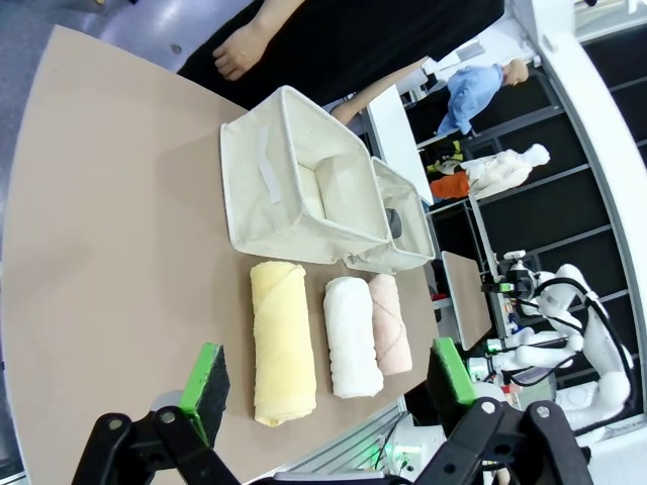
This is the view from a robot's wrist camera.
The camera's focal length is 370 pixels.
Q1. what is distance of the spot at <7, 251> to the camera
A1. It's roughly 24.8 cm from the lens.

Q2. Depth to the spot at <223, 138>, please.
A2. Somewhere near 56.0 cm.

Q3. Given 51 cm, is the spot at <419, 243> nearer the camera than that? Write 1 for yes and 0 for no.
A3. 0

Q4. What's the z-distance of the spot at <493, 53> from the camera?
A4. Maybe 353.2 cm.

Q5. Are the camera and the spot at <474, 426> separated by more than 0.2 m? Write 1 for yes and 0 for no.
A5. 0

